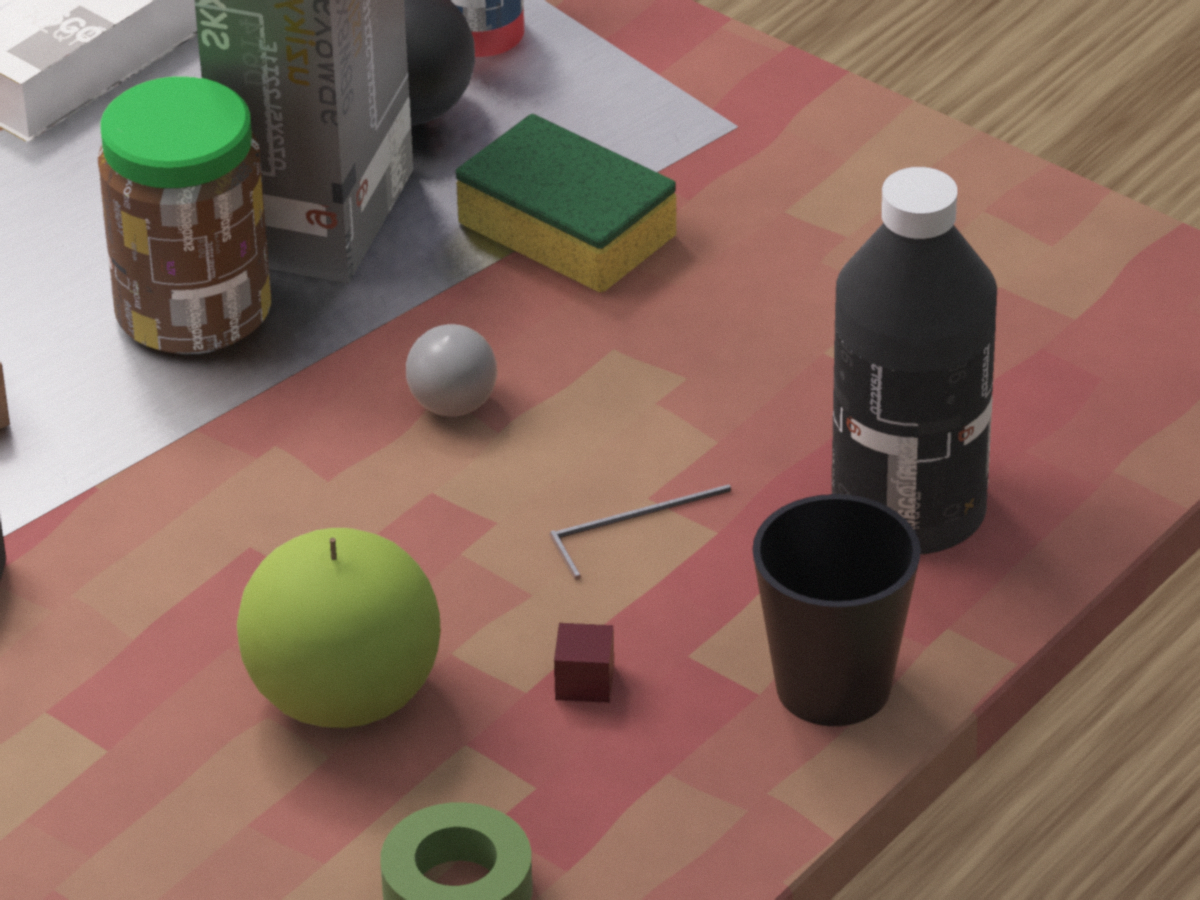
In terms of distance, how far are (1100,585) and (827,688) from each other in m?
0.15

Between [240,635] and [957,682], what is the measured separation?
0.959 feet

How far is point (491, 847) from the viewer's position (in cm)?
181.9

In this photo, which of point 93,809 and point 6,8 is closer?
point 93,809

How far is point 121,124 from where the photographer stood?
202.1cm

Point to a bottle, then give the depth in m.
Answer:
(916, 365), 1.897 m

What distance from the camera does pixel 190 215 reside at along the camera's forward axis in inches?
79.33

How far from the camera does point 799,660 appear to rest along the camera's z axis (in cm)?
186.3

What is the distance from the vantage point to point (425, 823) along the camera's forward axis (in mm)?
1824

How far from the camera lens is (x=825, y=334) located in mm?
2076

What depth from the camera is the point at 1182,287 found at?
209.7 centimetres

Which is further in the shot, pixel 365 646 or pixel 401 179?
pixel 401 179

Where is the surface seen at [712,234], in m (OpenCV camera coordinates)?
(0.051, -0.098, 2.132)

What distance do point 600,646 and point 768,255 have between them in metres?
0.29

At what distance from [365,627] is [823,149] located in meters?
0.44

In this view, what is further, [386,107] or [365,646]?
[386,107]

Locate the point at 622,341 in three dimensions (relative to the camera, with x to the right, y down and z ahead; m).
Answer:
(0.010, -0.048, 2.075)

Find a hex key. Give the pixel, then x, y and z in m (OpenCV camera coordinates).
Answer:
[624, 517], at (0.010, 0.029, 1.983)

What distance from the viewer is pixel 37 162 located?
2.18 metres
